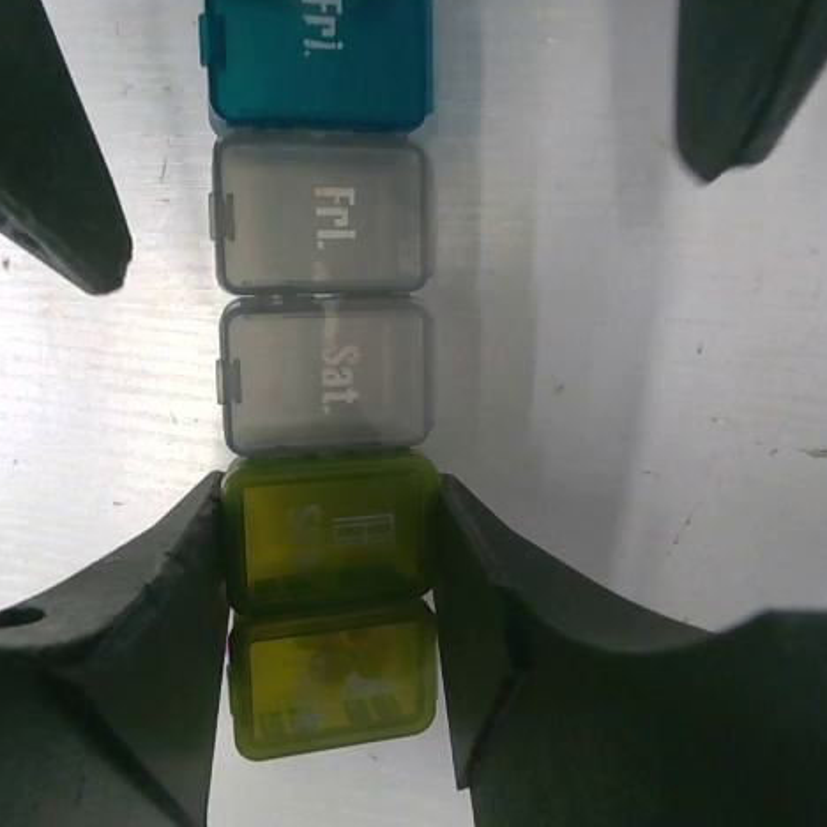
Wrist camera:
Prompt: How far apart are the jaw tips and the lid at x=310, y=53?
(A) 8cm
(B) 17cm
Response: A

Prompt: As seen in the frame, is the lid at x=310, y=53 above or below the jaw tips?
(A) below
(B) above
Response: B

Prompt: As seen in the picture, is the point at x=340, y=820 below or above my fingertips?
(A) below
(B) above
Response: A

